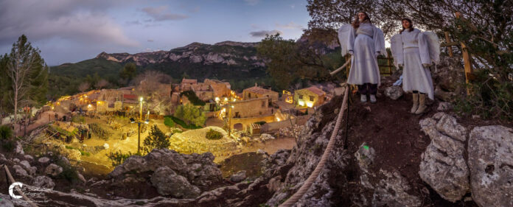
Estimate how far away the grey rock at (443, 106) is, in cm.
443.0
